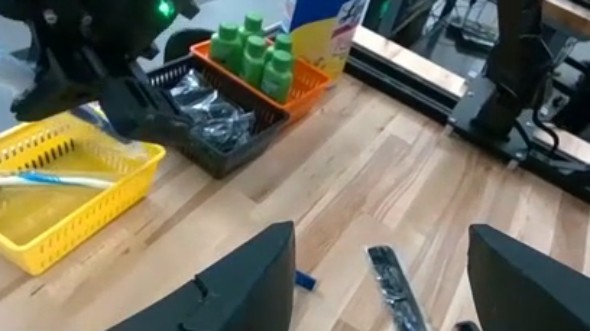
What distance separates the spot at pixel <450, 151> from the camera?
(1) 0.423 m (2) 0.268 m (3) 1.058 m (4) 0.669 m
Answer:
4
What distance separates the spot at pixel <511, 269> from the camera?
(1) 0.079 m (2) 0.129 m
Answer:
1
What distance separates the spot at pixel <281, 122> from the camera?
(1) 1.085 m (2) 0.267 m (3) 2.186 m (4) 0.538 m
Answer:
4
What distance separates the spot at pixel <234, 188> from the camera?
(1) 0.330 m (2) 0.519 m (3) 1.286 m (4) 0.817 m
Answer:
2
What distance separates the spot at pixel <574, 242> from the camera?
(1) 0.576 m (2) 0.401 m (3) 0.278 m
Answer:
1
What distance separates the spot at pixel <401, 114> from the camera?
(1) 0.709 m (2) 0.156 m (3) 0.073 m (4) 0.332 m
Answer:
1
